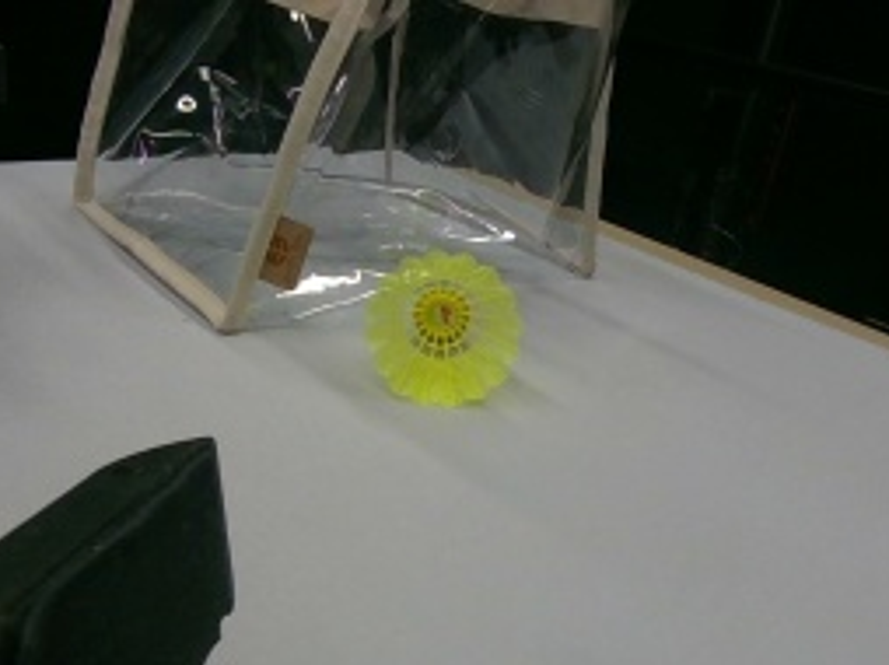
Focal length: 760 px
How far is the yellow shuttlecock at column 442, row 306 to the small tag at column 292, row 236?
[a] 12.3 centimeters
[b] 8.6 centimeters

b

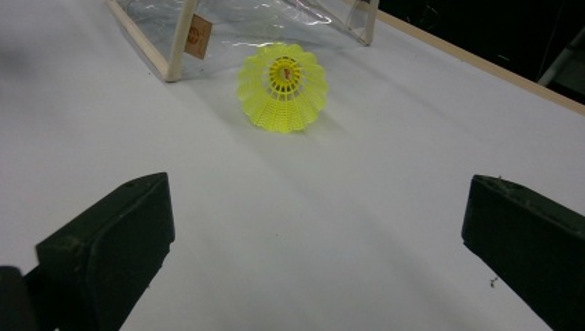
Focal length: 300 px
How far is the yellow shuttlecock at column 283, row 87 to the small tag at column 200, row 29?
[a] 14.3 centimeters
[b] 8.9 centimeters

b

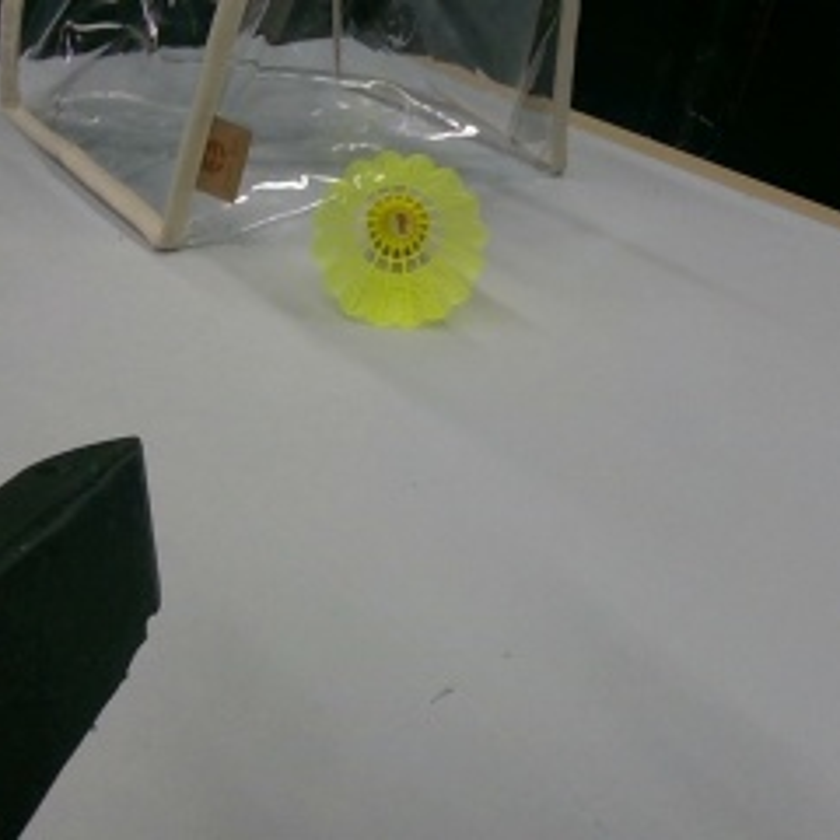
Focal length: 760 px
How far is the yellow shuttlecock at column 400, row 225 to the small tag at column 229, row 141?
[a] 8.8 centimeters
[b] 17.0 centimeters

a

